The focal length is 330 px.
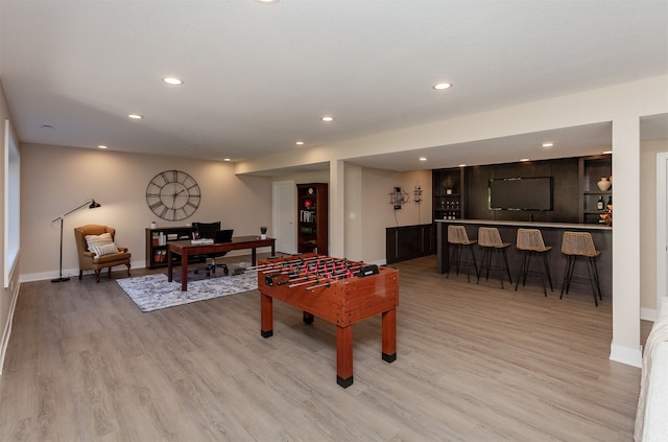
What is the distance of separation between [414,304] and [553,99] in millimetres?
2853

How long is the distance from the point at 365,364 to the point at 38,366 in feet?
9.14

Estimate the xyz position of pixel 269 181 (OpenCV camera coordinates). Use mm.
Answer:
(-1782, -1101, 9172)

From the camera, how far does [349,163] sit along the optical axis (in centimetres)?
630

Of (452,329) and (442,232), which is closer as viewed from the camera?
(452,329)

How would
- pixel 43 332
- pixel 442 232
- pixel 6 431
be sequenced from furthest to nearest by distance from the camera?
pixel 442 232 > pixel 43 332 > pixel 6 431

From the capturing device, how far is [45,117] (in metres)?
4.00

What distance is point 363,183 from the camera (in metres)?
6.79

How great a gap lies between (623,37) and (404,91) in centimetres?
156

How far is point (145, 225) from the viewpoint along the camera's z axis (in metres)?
7.04

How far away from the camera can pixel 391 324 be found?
2.89 meters

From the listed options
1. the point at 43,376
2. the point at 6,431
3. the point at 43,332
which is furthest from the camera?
the point at 43,332

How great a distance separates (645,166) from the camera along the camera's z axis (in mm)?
3832

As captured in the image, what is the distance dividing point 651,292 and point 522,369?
2.49 metres

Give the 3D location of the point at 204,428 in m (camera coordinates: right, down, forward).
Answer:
(-0.80, 1.28, 2.04)

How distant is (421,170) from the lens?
8242mm

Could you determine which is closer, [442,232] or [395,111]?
[395,111]

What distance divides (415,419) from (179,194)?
697 centimetres

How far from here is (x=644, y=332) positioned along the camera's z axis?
11.4ft

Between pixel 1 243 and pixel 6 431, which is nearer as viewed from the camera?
pixel 6 431

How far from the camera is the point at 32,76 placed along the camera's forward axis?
276 centimetres

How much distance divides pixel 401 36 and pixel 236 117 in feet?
8.27

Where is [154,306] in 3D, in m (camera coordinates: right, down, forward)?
(-2.35, 1.12, 4.33)
